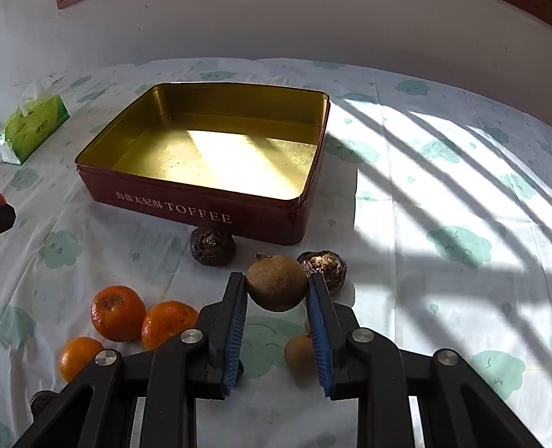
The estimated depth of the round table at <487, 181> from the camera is 273 mm.
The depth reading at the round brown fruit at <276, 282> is 111 mm.
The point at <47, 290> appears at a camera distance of 197 mm.
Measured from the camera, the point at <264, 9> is 503 mm away.
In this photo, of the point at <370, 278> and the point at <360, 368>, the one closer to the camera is the point at <360, 368>.
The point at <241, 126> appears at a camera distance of 336 mm.
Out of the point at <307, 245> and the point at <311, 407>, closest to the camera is the point at <311, 407>.
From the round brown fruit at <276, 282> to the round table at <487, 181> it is 309 mm.
